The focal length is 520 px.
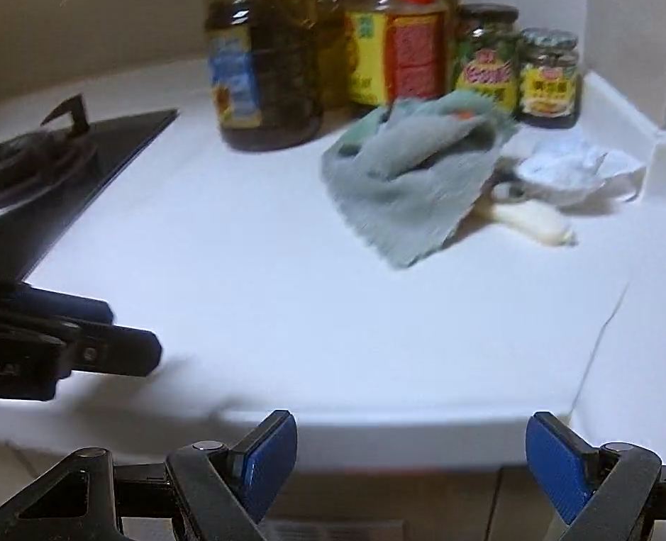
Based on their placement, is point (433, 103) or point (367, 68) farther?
point (367, 68)

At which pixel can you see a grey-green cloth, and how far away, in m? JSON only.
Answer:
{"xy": [420, 173], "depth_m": 0.341}

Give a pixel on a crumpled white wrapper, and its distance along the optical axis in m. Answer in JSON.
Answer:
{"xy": [576, 169], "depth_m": 0.323}

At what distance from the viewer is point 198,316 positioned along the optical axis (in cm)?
30.1

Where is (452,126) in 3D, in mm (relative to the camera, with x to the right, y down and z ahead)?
(75, -93, 325)

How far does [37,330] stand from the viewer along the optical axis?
5.36 inches

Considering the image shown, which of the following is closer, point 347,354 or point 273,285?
point 347,354

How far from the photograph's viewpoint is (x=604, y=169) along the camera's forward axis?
13.89 inches

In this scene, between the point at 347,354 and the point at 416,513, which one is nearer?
the point at 347,354

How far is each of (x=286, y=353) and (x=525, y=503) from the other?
18.1 centimetres

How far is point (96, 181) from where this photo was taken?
493 mm

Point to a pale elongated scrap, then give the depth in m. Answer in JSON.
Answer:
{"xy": [537, 222], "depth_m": 0.327}

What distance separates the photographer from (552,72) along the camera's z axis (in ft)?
1.52

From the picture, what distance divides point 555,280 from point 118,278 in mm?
285

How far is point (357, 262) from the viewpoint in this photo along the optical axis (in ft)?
1.08

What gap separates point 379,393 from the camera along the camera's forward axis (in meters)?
0.24

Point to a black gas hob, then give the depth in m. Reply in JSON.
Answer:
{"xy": [23, 173], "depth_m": 0.490}

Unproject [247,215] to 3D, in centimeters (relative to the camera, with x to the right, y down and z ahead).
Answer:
(-6.5, -4.1, 39.7)

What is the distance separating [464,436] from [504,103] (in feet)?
1.23

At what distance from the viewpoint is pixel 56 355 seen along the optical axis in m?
0.14

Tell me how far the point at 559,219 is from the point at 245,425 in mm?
232
